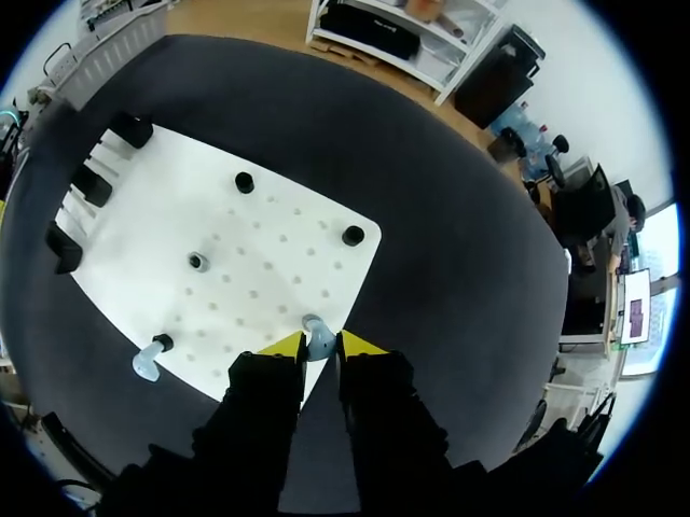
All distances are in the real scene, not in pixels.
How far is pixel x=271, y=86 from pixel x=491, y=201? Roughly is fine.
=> 0.26 m or so.
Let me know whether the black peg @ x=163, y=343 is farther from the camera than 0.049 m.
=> Yes.
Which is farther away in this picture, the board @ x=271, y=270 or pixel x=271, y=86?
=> Pixel x=271, y=86.
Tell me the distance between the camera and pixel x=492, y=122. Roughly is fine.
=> Pixel x=492, y=122 sits about 1.29 m away.
